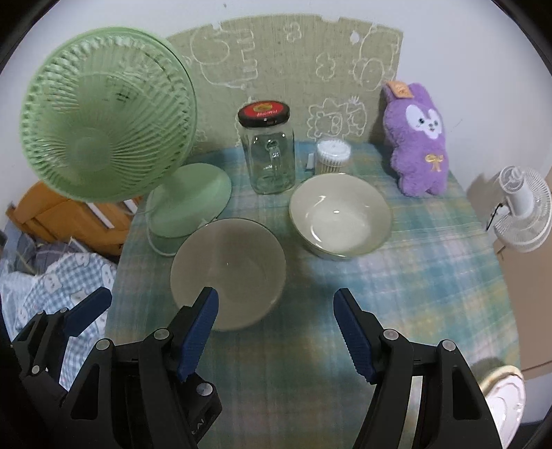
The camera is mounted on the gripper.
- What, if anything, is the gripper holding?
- Nothing
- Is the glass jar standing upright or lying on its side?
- Standing upright
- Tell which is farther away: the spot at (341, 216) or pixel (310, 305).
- the spot at (341, 216)
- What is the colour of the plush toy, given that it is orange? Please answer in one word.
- Purple
